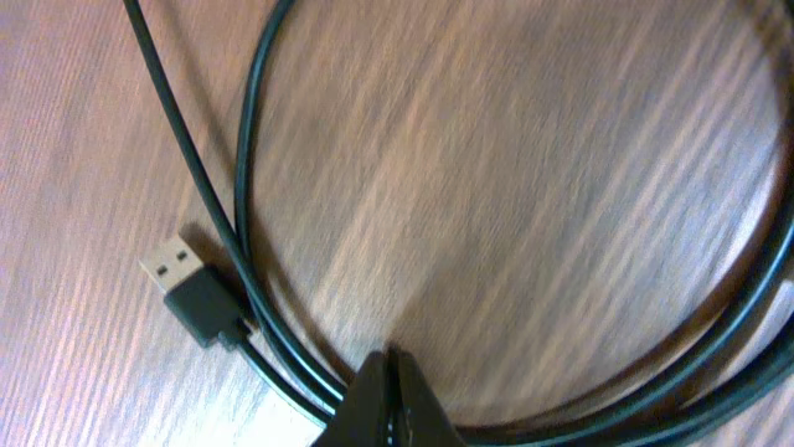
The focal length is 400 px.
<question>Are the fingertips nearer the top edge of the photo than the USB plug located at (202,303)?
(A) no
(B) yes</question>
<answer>(A)</answer>
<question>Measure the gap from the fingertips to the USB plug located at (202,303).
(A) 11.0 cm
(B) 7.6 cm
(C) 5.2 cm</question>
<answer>(C)</answer>
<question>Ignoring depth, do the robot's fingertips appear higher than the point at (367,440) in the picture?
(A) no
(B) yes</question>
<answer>(B)</answer>
